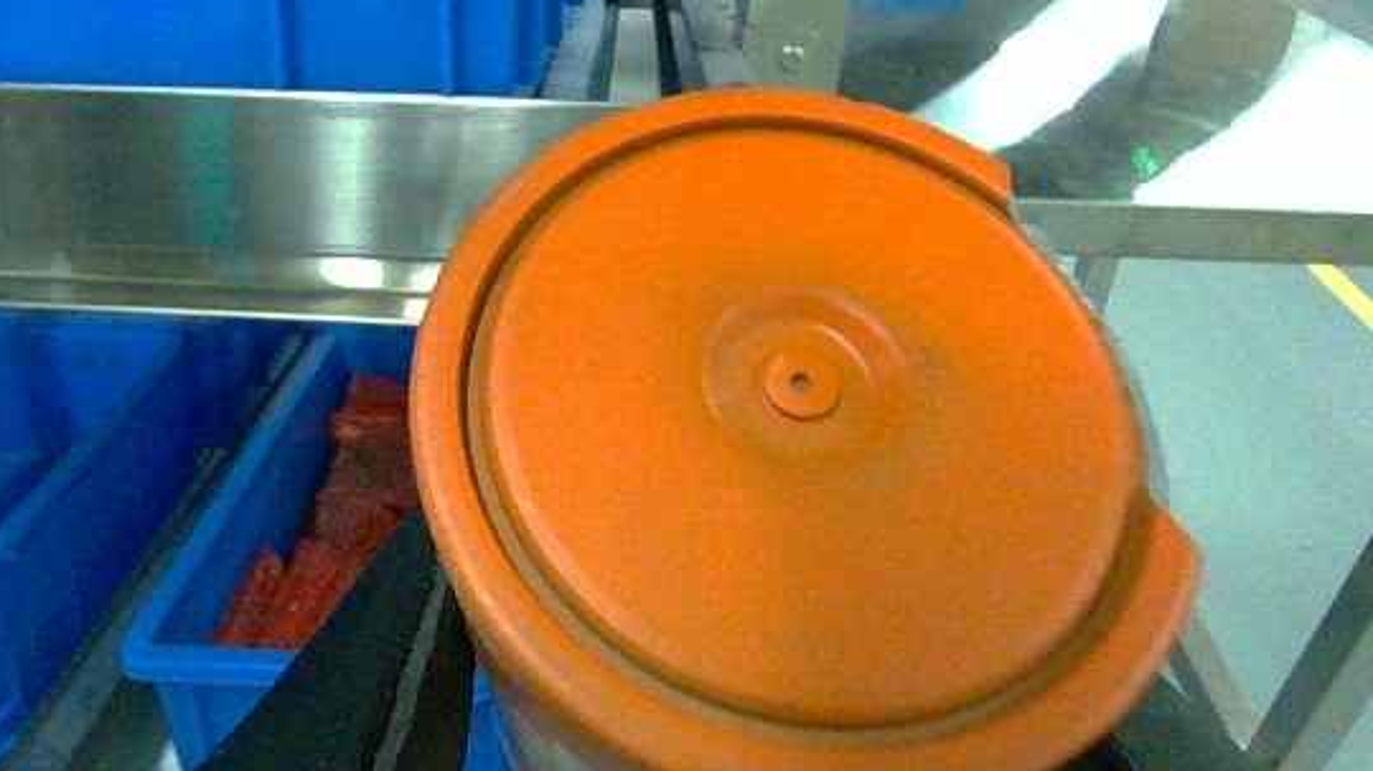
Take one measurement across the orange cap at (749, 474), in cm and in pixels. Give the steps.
True size ≈ 4.3 cm
Endpoints: (452, 580), (1109, 347)
Size in the image = √((1109 - 452)² + (580 - 347)²) = 697 px
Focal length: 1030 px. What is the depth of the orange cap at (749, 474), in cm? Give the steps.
Depth = focal length · true size / size in the image = 1030 · 4.3 / 697 = 6.4 cm
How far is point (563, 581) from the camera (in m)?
0.060
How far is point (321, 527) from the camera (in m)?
0.921
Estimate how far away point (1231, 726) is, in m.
1.046
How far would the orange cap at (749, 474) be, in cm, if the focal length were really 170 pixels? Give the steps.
Depth = focal length · true size / size in the image = 170 · 4.3 / 697 = 1.0 cm
